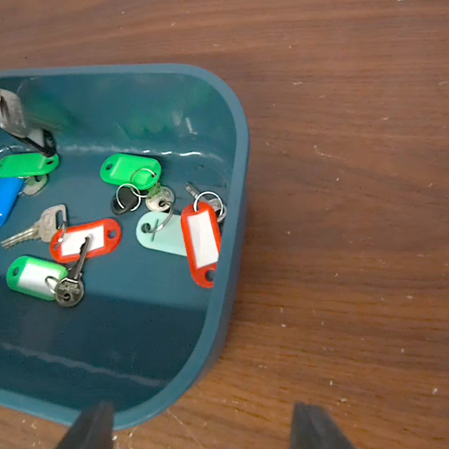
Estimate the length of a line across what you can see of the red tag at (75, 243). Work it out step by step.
Real size: about 4.9 cm
Opposite edges: (50, 249), (120, 233)
Size in pixels = sqrt((120 - 50)^2 + (249 - 233)^2) = 72 px
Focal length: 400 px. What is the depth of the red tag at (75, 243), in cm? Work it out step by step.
Depth = focal length * real size / size in pixels = 400 * 4.9 / 72 = 27.2 cm
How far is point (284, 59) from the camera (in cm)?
28.4
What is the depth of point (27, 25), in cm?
40.6
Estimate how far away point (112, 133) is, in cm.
27.6
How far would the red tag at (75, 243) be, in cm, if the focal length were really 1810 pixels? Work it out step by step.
Depth = focal length * real size / size in pixels = 1810 * 4.9 / 72 = 123.2 cm
